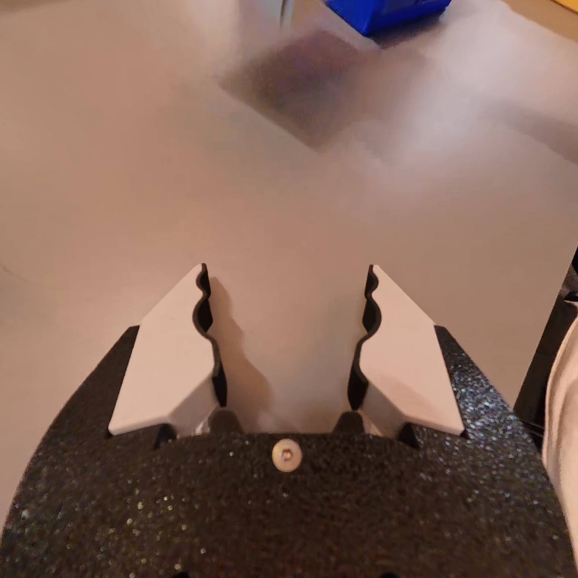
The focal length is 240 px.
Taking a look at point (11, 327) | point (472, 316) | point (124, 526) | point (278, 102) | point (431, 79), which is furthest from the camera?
point (431, 79)

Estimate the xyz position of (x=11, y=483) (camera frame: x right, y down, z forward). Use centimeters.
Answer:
(-12.7, 8.9, 11.1)

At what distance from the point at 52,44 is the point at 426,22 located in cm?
44.0

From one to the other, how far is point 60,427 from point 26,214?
0.561 feet

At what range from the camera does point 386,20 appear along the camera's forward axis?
0.289 meters

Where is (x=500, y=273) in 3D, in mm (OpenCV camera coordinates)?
(174, -13, 199)

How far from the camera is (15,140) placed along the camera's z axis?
0.566ft

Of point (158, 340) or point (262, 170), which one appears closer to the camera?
point (158, 340)

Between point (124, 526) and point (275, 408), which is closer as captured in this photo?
point (124, 526)

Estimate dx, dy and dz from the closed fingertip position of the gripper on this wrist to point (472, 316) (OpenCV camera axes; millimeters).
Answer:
(137, 35, 28)

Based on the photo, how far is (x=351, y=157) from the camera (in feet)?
0.722

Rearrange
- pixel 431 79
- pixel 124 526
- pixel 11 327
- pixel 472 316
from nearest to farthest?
pixel 124 526 → pixel 11 327 → pixel 472 316 → pixel 431 79

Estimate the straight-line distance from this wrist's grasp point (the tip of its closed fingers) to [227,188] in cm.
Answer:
8.7

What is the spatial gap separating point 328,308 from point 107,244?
0.495 ft

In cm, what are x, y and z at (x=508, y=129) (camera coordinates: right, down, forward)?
(24.7, -18.0, 27.3)

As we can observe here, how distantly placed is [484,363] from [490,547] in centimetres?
16.6

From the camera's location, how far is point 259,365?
146 millimetres

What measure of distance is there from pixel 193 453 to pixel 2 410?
0.143m

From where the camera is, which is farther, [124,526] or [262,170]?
[262,170]

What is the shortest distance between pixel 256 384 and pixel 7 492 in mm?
119

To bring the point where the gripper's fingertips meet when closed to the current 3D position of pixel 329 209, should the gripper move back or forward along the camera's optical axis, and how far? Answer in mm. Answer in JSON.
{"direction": "forward", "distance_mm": 43}

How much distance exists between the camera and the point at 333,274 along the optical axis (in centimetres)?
17.6

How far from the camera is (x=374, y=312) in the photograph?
0.099 m

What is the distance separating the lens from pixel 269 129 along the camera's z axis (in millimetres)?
216

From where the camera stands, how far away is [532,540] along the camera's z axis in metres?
0.043

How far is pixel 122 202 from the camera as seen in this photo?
6.67 inches

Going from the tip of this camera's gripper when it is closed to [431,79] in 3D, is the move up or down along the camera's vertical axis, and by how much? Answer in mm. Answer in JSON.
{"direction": "up", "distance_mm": 231}
